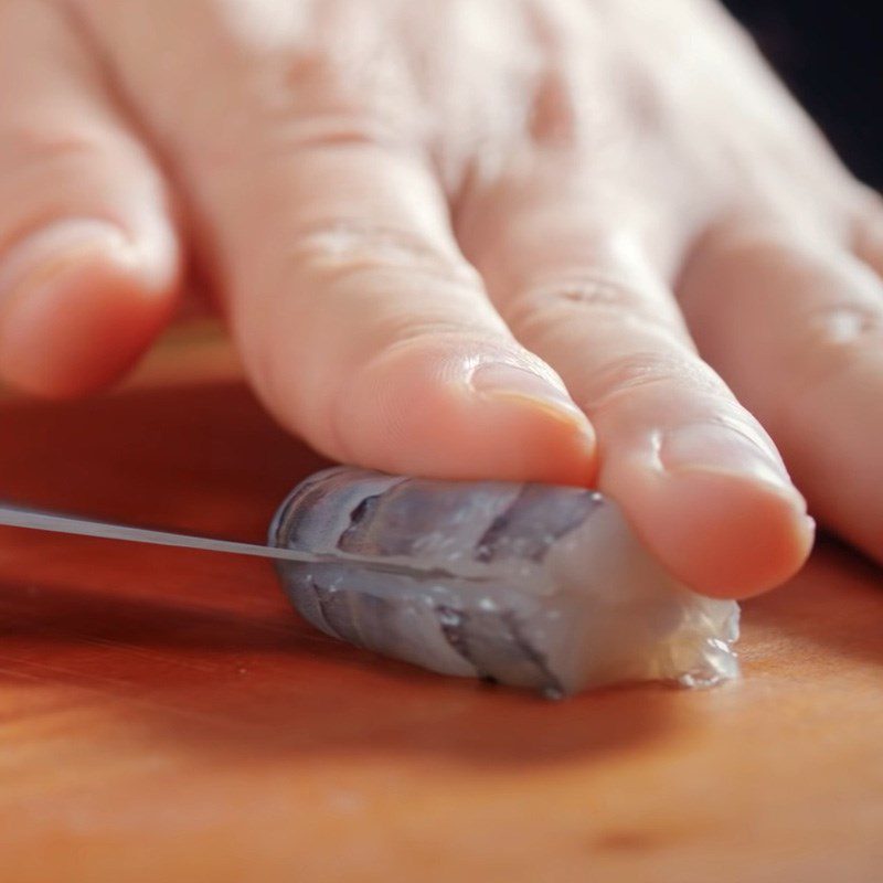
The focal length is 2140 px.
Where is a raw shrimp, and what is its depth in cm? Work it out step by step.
Position in the image: (498, 583)
Opposite edges: (273, 530), (733, 639)
Size in pixels = √((733 - 273)² + (639 - 530)²) = 473 px
Actual size ≈ 4.4 cm
Depth = focal length × actual size / size in pixels = 2140 × 4.4 / 473 = 19.9 cm
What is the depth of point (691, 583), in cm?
19.4
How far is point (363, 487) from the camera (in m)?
0.217
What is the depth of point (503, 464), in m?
0.204
